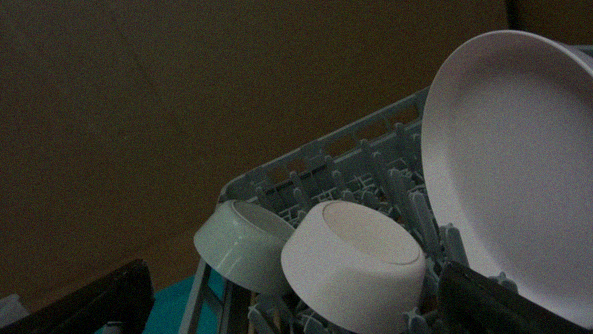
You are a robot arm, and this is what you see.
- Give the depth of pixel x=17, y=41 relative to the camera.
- 49.5 cm
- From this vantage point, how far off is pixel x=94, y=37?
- 50.8 cm
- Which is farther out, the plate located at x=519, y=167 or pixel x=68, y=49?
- Pixel x=68, y=49
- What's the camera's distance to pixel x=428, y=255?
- 28.9 cm
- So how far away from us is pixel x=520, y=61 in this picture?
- 17.5 cm
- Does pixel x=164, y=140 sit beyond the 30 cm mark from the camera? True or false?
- True
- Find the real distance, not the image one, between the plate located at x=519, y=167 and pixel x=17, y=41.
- 71.1 cm
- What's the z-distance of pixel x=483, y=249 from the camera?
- 24.5 cm
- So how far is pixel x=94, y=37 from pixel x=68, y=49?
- 5.1 cm
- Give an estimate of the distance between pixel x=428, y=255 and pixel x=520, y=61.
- 18.7 cm
